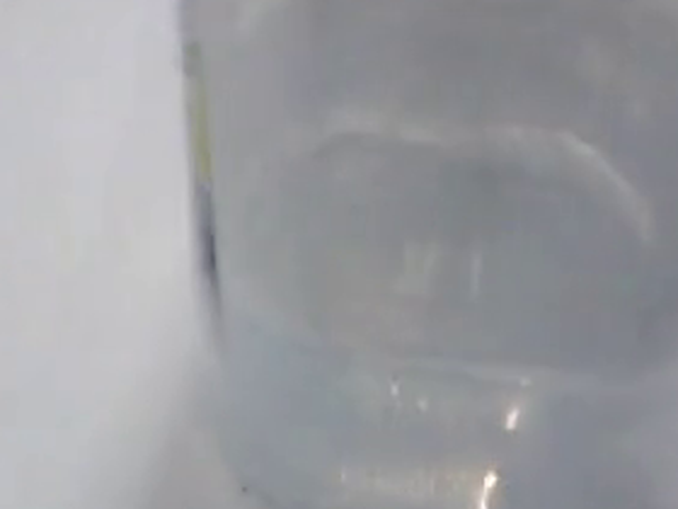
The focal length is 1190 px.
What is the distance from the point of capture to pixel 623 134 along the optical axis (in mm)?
201

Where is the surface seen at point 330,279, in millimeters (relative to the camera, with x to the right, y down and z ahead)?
(-1, 4, 179)

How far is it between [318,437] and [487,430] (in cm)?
2.3

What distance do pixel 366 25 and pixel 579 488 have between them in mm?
96

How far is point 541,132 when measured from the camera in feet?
0.659

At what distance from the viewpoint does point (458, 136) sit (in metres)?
0.199

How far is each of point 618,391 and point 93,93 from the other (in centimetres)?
9.8

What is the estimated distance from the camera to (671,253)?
185mm

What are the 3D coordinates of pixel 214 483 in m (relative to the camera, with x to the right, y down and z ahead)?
(-0.016, 0.030, 0.155)

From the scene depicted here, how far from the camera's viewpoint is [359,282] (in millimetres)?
179

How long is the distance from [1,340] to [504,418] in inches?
2.82

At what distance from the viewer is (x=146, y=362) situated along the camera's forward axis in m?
0.167

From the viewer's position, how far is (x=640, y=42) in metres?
0.216

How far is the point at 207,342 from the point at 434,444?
35 mm

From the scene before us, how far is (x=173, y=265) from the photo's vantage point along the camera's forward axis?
0.584 ft

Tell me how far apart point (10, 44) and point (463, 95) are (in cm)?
7.8

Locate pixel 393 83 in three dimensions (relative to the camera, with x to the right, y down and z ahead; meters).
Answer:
(0.009, -0.029, 0.206)

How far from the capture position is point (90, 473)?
0.507 feet
